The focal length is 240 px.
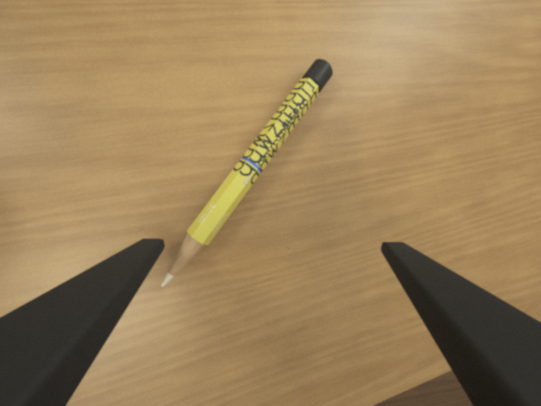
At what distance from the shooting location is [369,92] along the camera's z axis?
4.82 inches

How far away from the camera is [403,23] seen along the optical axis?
126mm

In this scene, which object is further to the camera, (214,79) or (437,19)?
(437,19)

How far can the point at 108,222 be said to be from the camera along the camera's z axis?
96mm

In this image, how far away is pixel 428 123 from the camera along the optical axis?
0.431 ft

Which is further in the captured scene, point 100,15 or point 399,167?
point 399,167

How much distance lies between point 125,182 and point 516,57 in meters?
0.224

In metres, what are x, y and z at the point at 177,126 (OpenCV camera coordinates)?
(-0.039, -0.032, 0.101)

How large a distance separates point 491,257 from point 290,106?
0.149 meters

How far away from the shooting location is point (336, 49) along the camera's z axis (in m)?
0.118

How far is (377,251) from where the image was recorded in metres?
0.126

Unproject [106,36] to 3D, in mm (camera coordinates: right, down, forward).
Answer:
(-63, -64, 95)

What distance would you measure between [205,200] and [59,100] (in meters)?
0.065

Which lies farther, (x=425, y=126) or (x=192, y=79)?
(x=425, y=126)

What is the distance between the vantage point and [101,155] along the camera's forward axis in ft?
0.312

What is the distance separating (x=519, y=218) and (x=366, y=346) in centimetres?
12.4

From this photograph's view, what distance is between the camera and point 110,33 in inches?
3.73
